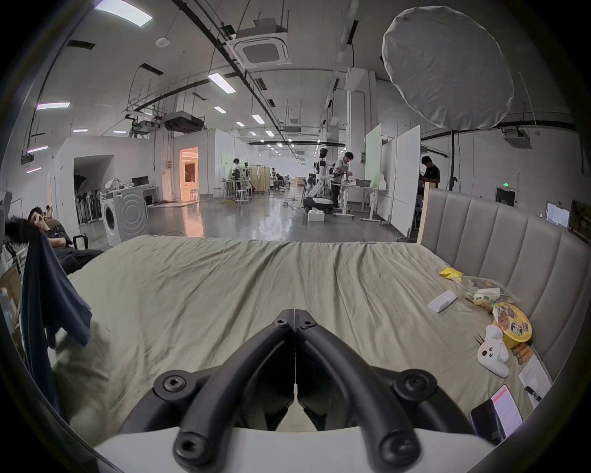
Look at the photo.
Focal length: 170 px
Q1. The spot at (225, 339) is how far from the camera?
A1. 0.33m.

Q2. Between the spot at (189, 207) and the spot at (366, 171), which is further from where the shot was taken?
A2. The spot at (189, 207).

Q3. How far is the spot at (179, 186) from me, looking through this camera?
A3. 6.16m.

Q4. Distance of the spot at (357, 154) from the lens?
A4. 5.06m.

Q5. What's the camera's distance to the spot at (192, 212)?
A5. 4.40m.

